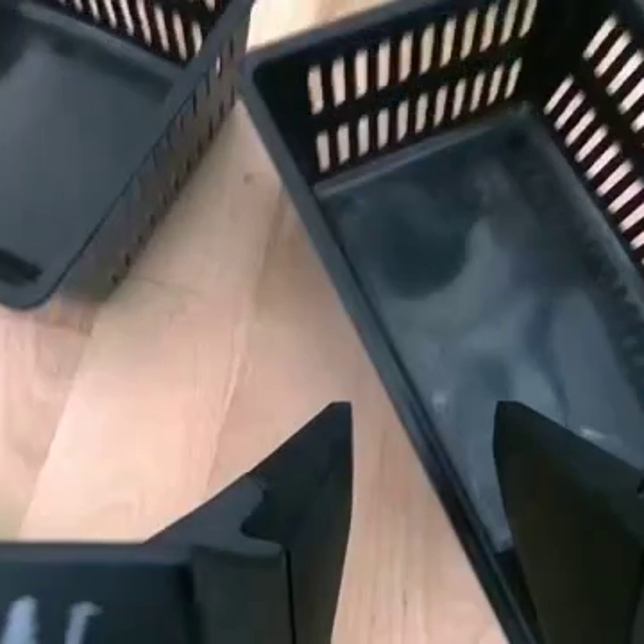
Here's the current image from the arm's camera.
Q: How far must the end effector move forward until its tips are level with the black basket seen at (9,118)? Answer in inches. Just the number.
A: 4.1
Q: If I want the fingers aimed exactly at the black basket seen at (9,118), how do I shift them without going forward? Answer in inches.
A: 5.0 left, 2.1 up
